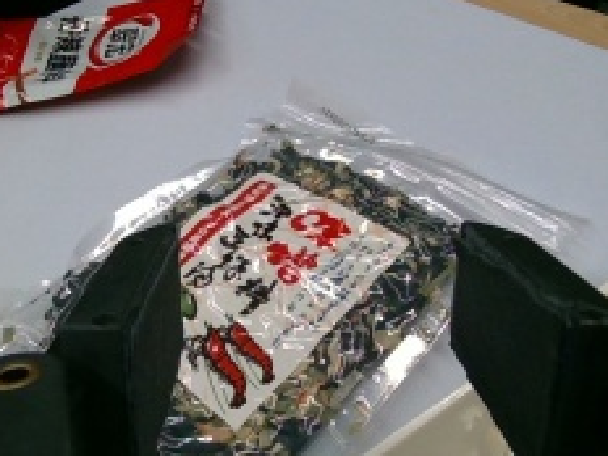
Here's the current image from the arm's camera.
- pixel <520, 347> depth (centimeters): 8.2
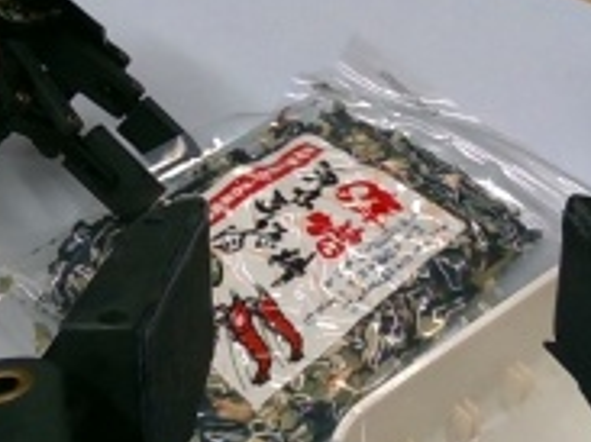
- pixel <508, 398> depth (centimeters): 24.9
